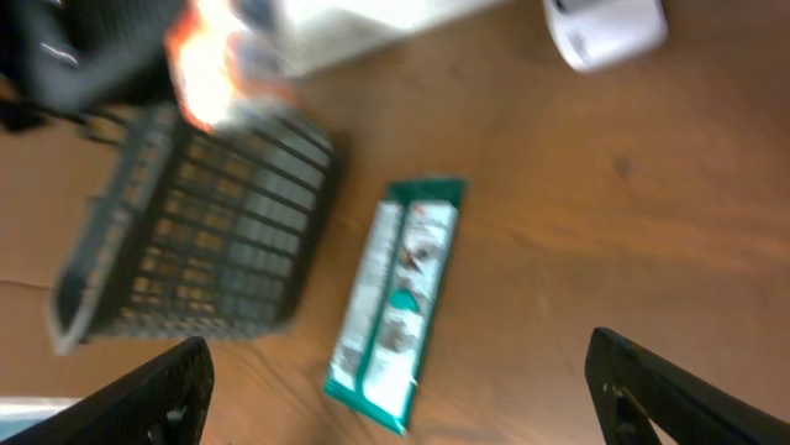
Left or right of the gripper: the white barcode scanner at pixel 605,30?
right
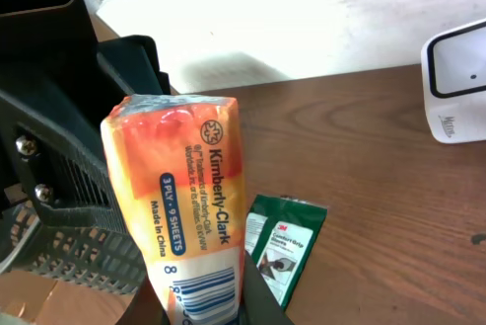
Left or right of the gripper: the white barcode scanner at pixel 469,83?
right
